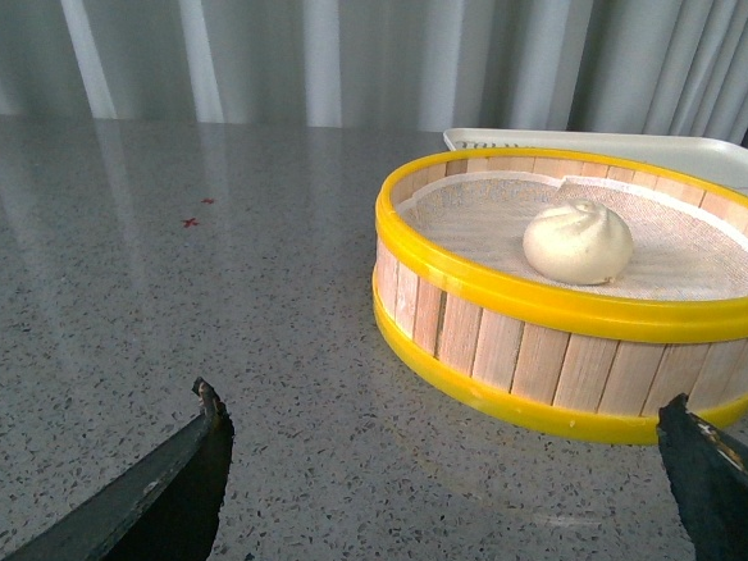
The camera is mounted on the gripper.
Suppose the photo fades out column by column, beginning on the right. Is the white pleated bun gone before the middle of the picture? yes
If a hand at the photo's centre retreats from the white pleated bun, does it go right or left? left
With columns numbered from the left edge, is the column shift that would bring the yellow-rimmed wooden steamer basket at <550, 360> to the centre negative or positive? negative
